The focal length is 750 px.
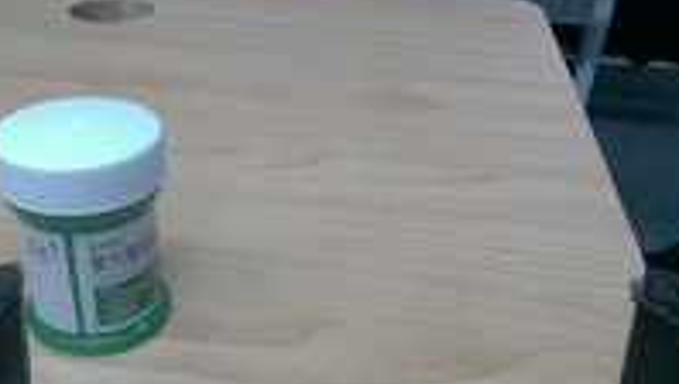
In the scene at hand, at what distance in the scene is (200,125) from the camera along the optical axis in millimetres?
306

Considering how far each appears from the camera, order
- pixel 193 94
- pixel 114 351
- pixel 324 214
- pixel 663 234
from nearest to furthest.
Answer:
pixel 114 351
pixel 324 214
pixel 193 94
pixel 663 234

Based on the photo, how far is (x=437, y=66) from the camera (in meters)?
0.381

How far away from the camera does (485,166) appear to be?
0.957ft

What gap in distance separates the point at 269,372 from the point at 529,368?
6.7 centimetres

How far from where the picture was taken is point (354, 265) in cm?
22.7

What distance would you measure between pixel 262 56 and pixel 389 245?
17.4 centimetres

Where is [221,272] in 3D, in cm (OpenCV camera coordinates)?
(-3.5, 2.4, 21.9)

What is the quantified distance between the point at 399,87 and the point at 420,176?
0.085 metres

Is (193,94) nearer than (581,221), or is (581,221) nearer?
(581,221)

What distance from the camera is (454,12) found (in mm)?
462

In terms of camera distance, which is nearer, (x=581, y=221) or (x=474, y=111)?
(x=581, y=221)

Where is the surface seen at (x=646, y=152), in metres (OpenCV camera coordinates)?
(0.648, -0.078, 1.698)

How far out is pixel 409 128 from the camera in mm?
316

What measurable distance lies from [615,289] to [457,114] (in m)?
0.124

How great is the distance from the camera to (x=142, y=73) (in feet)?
1.153

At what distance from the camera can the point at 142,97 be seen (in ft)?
1.075

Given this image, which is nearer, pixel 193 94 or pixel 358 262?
pixel 358 262

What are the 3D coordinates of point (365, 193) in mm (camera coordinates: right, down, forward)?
(8, 1, 266)

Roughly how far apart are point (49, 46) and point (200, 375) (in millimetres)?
258

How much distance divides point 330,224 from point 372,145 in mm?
61

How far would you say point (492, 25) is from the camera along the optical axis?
17.45 inches

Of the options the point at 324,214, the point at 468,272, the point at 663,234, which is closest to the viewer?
the point at 468,272
